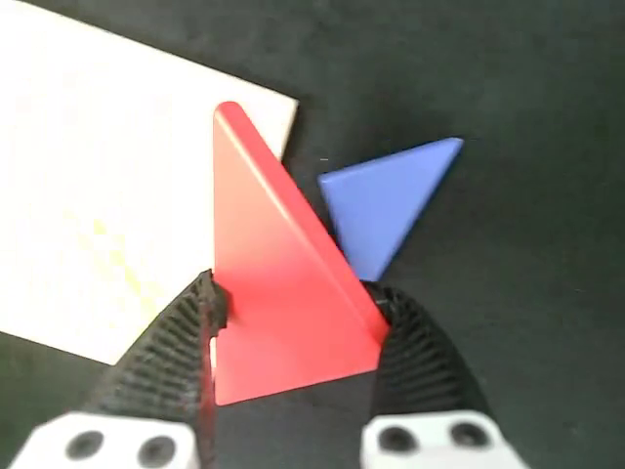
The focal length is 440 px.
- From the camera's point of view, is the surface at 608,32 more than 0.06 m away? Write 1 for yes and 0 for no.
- 1
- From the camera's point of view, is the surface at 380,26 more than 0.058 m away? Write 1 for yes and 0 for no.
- 1
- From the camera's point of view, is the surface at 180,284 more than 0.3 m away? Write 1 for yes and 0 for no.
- 0
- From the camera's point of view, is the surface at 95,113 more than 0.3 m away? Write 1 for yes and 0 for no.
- 0
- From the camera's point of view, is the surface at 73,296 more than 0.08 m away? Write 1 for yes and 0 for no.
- 1
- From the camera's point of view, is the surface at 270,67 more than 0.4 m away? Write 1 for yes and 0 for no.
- 0
